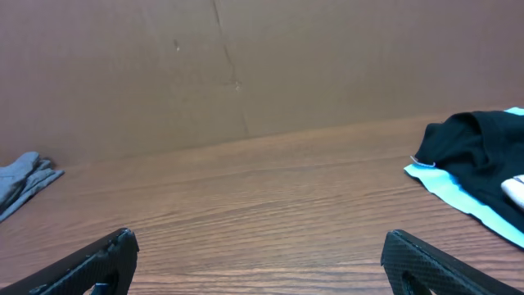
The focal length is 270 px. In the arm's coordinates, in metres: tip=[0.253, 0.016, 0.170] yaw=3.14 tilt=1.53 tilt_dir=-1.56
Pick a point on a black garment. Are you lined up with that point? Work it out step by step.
Black garment: at (470, 152)
Spot straight below the gripper: below the picture
Error right in the picture ≈ 0.258 m
Error up in the picture ≈ 0.243 m
Picture right, in the arm's axes = (cos(yaw), sin(yaw)) = (cos(3.14), sin(3.14)) = (-1.000, 0.002)
Picture up, in the arm's axes = (-sin(yaw), cos(yaw)) = (-0.002, -1.000)
Move = error right * picture right + error up * picture up = 0.258 * (-1.000, 0.002) + 0.243 * (-0.002, -1.000) = (-0.258, -0.242) m
New position = tip + move = (0.253, 0.016) + (-0.258, -0.242) = (-0.005, -0.226) m
Length of the move = sqrt((-0.258)^2 + (-0.242)^2) = 0.354 m
Lined up (within 0.02 m)? 0.354 >= 0.02, so no
